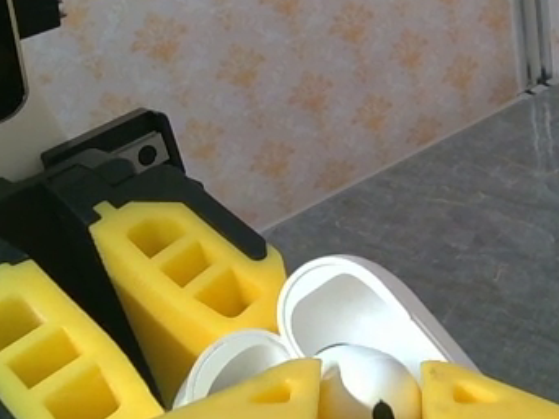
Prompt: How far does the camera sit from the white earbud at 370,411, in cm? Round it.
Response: ~8 centimeters

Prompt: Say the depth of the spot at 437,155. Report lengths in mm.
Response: ~741 millimeters

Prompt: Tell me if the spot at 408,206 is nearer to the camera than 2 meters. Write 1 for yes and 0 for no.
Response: 1

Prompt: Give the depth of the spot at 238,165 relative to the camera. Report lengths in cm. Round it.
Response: ~77 centimeters

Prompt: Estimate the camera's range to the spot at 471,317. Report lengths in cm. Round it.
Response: ~53 centimeters

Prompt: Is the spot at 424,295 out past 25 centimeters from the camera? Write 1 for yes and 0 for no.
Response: 1

